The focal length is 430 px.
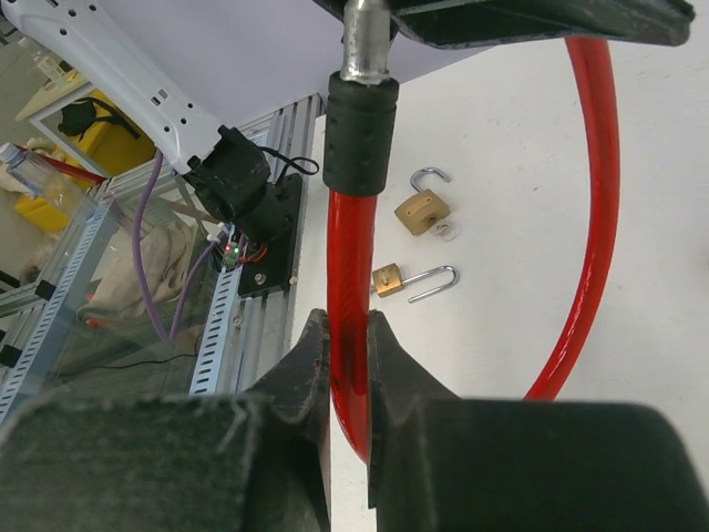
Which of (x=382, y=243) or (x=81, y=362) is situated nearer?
(x=382, y=243)

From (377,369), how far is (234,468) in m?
0.06

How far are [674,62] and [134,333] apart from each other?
0.92 metres

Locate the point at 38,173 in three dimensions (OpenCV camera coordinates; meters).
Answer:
(-0.581, -0.175, 0.780)

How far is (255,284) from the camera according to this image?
1.706ft

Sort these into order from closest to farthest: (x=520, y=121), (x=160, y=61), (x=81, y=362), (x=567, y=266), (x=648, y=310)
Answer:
1. (x=648, y=310)
2. (x=567, y=266)
3. (x=520, y=121)
4. (x=160, y=61)
5. (x=81, y=362)

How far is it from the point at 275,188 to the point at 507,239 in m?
0.34

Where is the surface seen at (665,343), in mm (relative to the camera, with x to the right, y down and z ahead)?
(221, 53, 306)

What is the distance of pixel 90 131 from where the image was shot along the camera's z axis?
271.0 cm

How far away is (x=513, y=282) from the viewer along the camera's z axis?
38.4cm

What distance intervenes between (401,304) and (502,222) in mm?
129

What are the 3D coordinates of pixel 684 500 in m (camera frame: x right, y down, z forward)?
(0.023, 0.016, 0.030)

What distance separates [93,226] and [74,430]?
37.20 inches

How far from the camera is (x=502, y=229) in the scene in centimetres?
42.2

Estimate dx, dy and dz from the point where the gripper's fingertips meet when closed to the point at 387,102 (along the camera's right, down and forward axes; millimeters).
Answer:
(8, -54, -55)

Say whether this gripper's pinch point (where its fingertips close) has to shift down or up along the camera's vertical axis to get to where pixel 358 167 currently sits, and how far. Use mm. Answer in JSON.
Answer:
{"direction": "up", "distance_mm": 41}

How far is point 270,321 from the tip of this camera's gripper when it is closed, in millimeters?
351

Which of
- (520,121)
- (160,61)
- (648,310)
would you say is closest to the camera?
(648,310)

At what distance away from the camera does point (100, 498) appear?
0.03 metres

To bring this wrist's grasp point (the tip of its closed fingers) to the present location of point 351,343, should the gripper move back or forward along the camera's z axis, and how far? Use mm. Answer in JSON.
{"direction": "back", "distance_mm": 24}

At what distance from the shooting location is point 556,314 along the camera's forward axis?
0.35 metres

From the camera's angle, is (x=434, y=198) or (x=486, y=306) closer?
(x=486, y=306)

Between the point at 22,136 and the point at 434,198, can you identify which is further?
the point at 22,136

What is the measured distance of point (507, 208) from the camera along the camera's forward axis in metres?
0.43

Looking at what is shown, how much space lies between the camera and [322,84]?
742mm

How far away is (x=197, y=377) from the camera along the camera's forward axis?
48.3cm

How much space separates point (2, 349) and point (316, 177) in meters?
0.56
